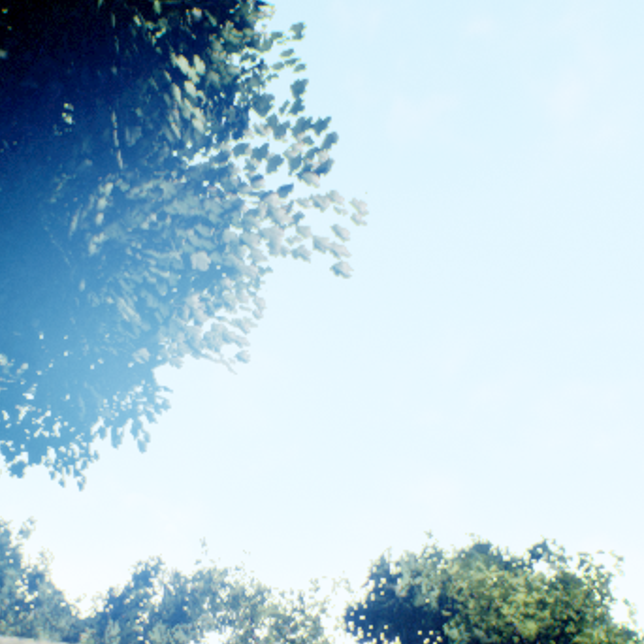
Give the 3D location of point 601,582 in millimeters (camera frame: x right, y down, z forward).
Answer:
(32546, 31444, 74079)

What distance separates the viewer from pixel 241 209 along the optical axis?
14.0 m

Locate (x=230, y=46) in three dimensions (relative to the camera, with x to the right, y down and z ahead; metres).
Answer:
(-1.30, -3.58, 8.48)

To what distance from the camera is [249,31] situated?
8491mm

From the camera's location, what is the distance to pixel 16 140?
10770 mm

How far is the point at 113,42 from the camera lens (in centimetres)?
639

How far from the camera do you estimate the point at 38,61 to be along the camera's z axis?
7422 mm

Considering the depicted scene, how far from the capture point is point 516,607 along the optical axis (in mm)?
78002

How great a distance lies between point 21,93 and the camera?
7.15 metres

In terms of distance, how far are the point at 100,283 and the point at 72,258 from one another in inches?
20.6

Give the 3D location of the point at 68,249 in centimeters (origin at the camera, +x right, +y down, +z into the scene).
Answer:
(-344, -96, 788)

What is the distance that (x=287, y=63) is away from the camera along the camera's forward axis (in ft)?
50.2

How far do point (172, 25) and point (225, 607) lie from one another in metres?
69.1

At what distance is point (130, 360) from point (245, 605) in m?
57.0

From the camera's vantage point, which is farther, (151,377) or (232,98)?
(151,377)

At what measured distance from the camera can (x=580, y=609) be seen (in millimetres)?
75022

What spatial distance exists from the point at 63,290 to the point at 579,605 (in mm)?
83533

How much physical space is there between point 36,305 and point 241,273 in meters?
5.26

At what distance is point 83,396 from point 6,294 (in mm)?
6987
